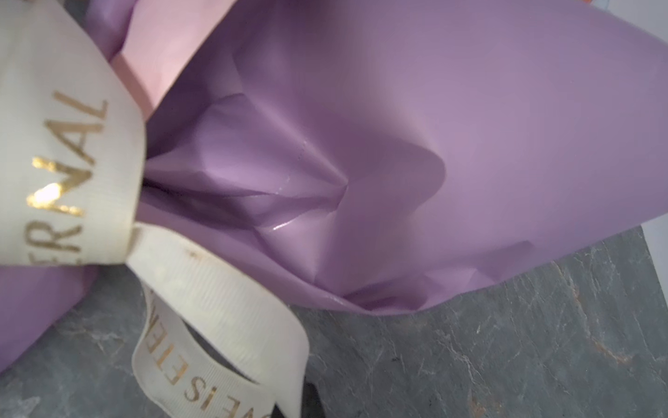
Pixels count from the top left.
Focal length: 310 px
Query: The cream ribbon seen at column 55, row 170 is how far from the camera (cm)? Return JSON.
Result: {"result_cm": 5.2}
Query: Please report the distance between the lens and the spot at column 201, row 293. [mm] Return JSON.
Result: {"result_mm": 64}
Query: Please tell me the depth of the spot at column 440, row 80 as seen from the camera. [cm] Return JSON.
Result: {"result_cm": 9.2}
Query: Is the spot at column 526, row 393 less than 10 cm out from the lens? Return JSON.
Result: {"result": false}
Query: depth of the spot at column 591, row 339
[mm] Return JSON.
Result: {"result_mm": 304}
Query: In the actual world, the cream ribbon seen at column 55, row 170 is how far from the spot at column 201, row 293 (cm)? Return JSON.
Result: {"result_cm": 3.5}
